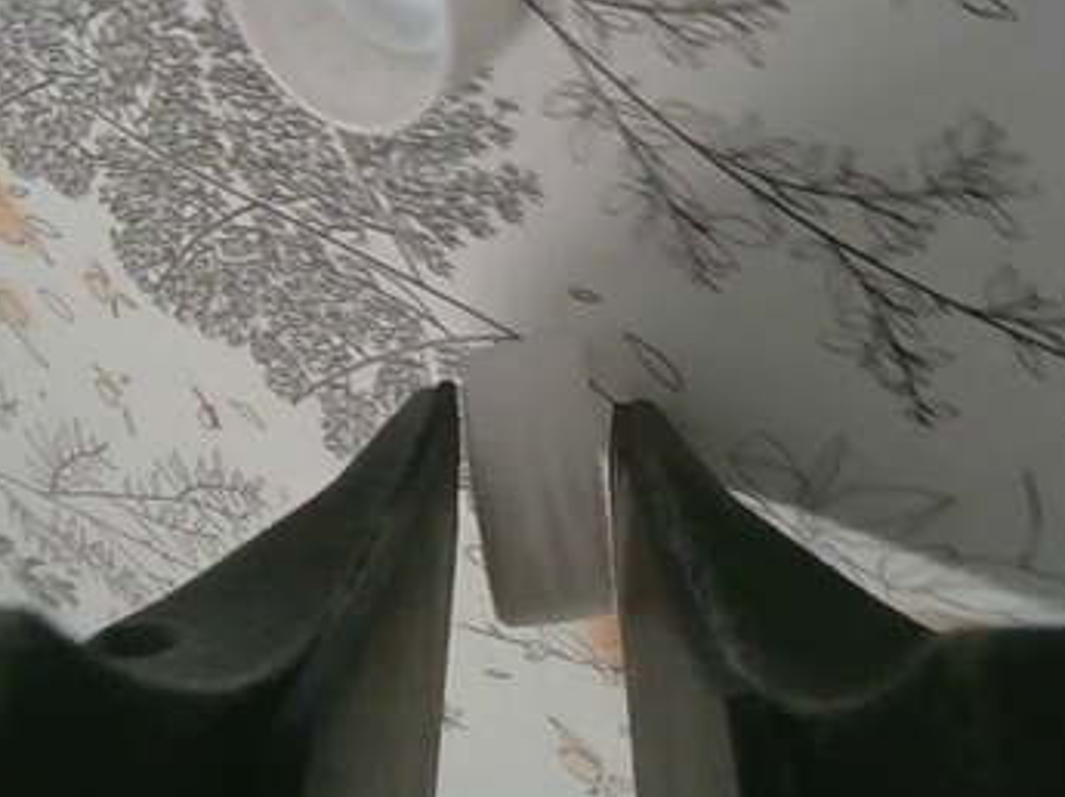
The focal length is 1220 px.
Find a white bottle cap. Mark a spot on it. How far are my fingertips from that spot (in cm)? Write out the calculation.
Where the fingertips would meet: pixel (535, 420), depth ≈ 14.9 cm
White bottle cap: pixel (544, 489), depth ≈ 14.0 cm
Ahead = object depth - fingertip depth = 14.0 - 14.9 = -0.9 cm
Right of the fingertips ≈ 0.1 cm
Down from the fingertips ≈ 0.7 cm
Straight-line distance = sqrt(ahead^2 + right^2 + down^2) = sqrt((-0.9)^2 + 0.1^2 + 0.7^2) = 1.1 cm
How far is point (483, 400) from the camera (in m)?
0.142
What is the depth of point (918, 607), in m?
0.138
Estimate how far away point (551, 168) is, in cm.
13.7
